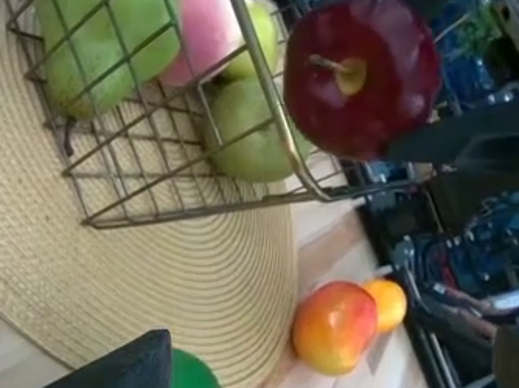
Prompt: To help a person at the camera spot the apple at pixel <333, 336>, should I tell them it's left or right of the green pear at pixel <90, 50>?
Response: right

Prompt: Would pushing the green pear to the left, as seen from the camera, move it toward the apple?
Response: no

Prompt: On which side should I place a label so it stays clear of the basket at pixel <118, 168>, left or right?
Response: right

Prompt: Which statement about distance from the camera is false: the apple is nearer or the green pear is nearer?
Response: the apple is nearer

